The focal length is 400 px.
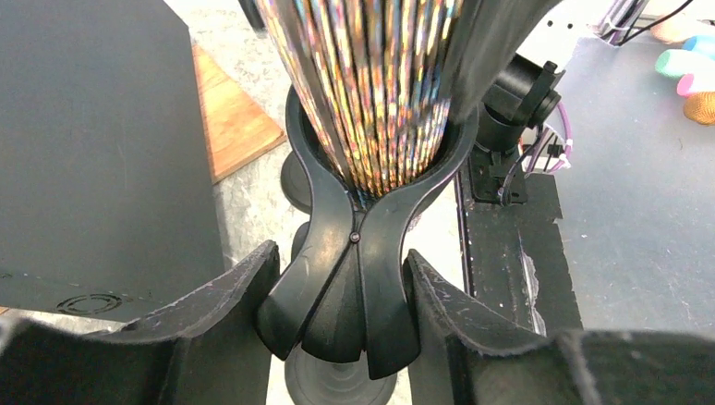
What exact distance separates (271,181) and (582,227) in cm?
38.8

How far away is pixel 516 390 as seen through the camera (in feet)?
0.16

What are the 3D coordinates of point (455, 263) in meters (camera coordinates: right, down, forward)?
(0.113, 0.070, 0.454)

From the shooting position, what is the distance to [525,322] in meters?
0.42

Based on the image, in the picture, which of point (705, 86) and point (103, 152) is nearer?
point (103, 152)

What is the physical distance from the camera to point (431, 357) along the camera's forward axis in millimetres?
85

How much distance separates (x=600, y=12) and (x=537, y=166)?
0.36 meters

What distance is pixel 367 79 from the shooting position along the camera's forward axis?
7.4 cm

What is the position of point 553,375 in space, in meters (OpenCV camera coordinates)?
(0.020, 0.017, 0.040)

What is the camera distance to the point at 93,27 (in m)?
0.37

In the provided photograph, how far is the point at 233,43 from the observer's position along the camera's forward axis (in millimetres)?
619

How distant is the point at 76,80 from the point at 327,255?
32.4 cm

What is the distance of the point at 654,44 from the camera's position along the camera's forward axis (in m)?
0.68

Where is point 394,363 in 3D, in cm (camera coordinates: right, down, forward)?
(1.0, 4.1, 10.1)

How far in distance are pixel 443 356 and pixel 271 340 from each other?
0.05m

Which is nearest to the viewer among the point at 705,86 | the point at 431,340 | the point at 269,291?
the point at 431,340

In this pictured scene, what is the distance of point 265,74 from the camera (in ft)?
1.93

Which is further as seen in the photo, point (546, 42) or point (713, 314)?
point (713, 314)

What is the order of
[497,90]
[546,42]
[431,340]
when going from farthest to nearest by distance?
[497,90]
[546,42]
[431,340]

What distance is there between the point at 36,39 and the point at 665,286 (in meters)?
0.66

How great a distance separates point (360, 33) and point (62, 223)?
0.871ft

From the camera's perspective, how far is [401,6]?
62mm

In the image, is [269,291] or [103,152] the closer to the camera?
[269,291]
